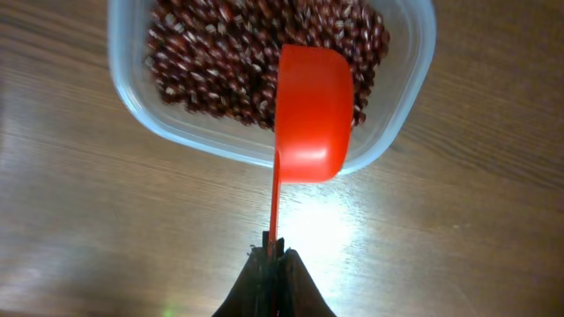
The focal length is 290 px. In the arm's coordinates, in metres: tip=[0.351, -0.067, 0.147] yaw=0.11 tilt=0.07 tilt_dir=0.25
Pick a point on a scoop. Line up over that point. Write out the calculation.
Scoop: at (315, 91)
Spot straight below the gripper: (270, 160)
Offset right in the picture ≈ 0.011 m
Offset up in the picture ≈ 0.054 m
Picture right, in the arm's axes = (cos(yaw), sin(yaw)) = (cos(0.11), sin(0.11)) = (0.994, 0.110)
Picture up, in the arm's axes = (-sin(yaw), cos(yaw)) = (-0.110, 0.994)
Move = offset right × picture right + offset up × picture up = 0.011 × (0.994, 0.110) + 0.054 × (-0.110, 0.994) = (0.005, 0.055) m
Goal = tip + move = (0.351, -0.067) + (0.005, 0.055) = (0.356, -0.012) m
Length of the move = √(0.005² + 0.055²) = 0.055 m
Lined up before the move (within 0.02 m)? 0.055 ≥ 0.02, so no
